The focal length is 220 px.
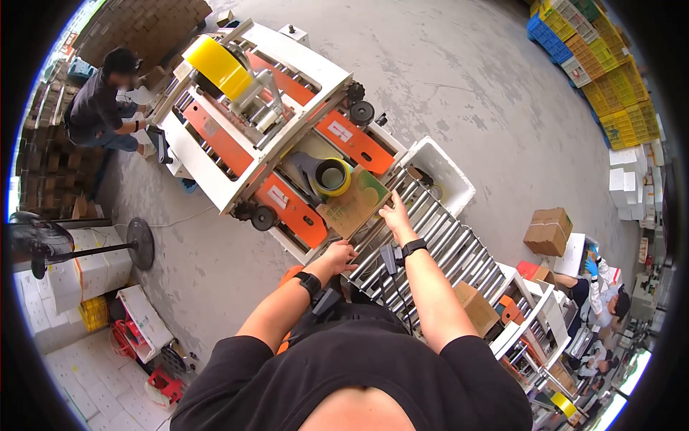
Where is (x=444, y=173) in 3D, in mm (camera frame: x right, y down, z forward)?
(523, -212, 1072)

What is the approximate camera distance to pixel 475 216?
1235 mm

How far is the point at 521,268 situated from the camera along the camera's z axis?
113.3cm

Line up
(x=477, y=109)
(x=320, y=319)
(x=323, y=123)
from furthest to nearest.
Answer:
1. (x=477, y=109)
2. (x=323, y=123)
3. (x=320, y=319)

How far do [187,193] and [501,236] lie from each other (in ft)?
7.309

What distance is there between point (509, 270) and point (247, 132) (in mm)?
1104

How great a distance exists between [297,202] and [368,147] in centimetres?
27.5

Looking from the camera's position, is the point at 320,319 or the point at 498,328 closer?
the point at 320,319

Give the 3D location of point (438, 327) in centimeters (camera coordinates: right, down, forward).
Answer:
(14.7, 18.0, 29.4)

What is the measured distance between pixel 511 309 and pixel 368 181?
0.760 metres

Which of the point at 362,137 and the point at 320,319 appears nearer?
the point at 320,319

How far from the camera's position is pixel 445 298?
12.74 inches

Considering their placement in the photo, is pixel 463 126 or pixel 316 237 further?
pixel 463 126

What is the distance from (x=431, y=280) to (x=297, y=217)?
0.438 meters

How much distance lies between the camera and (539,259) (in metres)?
1.132

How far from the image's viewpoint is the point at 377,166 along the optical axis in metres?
0.660

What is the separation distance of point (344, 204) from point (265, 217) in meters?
0.238

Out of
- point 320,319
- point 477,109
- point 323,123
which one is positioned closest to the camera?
point 320,319

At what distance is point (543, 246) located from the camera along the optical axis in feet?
3.147

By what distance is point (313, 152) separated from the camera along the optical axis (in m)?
0.610

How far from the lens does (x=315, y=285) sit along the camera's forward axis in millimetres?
425

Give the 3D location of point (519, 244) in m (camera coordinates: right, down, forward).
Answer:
(1.224, 0.216, 1.178)

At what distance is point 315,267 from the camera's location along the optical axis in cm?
45.8
